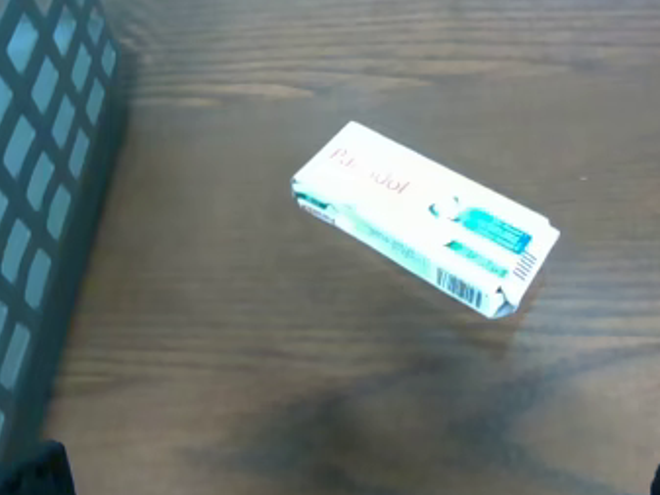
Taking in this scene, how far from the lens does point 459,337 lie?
301 mm

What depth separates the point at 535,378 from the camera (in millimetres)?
285

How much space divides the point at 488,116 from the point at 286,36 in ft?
0.494

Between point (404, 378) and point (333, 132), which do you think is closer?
point (404, 378)

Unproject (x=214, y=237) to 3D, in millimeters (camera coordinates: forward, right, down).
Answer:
(349, -62, -5)

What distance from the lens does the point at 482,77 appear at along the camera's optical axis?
15.29 inches

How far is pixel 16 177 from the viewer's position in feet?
0.865

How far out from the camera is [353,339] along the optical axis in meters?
0.307

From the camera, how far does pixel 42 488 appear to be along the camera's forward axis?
0.088 metres

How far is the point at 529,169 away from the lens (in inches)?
13.66

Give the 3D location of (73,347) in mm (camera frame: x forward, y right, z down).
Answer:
(325, -128, 50)

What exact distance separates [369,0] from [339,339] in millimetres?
254

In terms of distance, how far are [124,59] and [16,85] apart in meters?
0.188

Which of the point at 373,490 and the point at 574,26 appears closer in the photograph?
the point at 373,490

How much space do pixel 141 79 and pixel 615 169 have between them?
29.9 centimetres

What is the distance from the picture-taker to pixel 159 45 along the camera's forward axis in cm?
44.1
